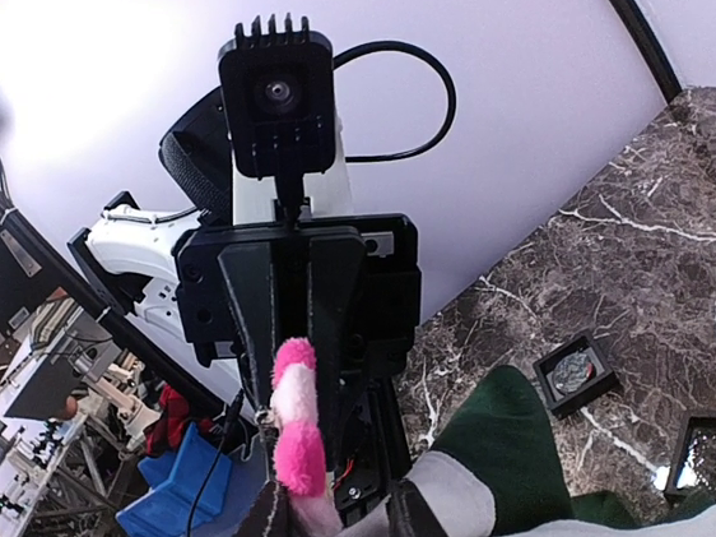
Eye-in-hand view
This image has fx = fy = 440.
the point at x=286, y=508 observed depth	8 cm.
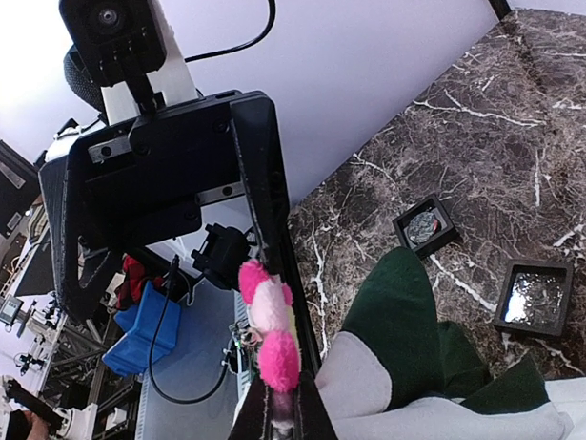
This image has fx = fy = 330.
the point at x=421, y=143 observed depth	50 cm.
